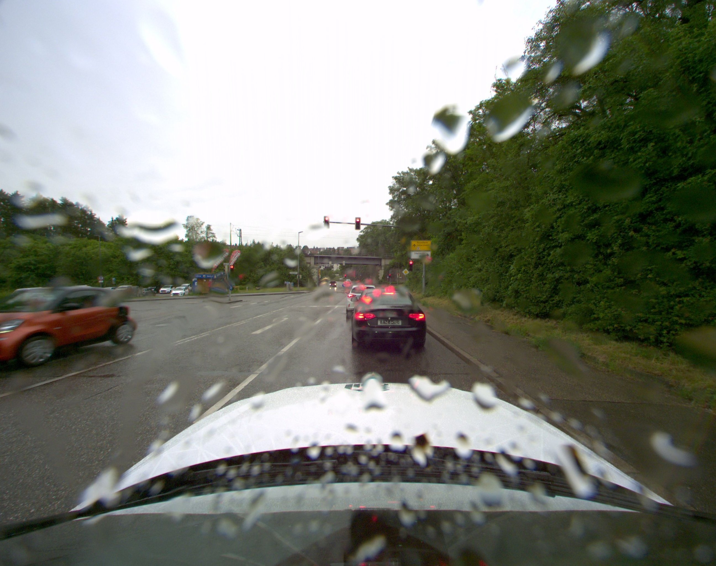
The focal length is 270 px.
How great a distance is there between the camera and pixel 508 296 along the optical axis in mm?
9670

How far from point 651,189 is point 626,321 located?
7.97ft

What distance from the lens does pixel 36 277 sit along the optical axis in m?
49.5

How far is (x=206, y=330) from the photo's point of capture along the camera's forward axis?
8857 mm

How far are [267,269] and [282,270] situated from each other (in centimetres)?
335

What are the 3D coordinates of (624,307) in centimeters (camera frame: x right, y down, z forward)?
(511, 50, 523)

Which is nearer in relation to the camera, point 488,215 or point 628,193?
point 628,193

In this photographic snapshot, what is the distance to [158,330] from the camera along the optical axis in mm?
8214

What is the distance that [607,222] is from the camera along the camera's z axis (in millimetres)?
5589

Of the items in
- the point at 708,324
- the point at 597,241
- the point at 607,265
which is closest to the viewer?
the point at 708,324

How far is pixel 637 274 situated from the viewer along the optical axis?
203 inches

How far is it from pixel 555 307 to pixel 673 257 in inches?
129

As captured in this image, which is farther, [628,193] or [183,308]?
[183,308]

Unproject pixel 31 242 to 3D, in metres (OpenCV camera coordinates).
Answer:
(-92.20, -10.71, 74.53)

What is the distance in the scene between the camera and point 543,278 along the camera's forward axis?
7.91 metres

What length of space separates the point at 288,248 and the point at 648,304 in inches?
2700

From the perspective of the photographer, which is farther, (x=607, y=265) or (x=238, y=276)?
(x=238, y=276)

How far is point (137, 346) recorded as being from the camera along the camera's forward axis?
6.75 m

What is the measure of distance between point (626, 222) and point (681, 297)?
1634 mm

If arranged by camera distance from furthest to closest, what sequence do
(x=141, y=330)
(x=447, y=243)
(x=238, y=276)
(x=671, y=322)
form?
(x=238, y=276) → (x=447, y=243) → (x=141, y=330) → (x=671, y=322)

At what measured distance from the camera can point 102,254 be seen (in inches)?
2406

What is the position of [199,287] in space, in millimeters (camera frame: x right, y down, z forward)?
(-20894, 736, 34238)

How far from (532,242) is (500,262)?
217 cm
